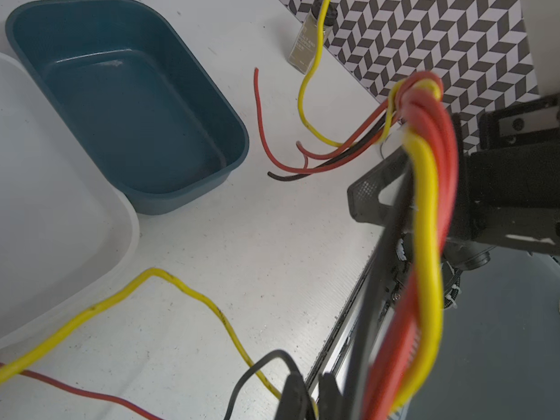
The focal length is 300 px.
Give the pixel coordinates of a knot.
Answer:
(418, 92)

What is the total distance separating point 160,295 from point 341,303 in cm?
23.8

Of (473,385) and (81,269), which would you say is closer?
(81,269)

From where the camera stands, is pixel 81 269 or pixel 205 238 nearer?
pixel 81 269

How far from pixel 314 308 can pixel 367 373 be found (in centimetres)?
35.5

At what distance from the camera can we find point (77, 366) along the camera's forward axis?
0.966ft

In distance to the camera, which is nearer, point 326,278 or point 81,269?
point 81,269

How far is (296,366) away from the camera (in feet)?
1.192

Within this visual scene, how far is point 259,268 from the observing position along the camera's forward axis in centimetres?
40.6

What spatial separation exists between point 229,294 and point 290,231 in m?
0.125

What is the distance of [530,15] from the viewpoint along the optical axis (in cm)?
11.8

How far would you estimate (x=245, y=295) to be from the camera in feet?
1.256

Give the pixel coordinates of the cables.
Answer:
(425, 202)

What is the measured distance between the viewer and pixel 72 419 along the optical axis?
276mm

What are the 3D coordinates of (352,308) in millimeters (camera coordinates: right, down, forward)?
(106, 134, 429)

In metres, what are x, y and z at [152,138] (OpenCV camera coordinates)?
(-0.168, -0.087, 0.425)

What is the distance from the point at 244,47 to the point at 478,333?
63.5 centimetres

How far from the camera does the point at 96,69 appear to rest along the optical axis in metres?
0.437

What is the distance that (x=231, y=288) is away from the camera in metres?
0.381
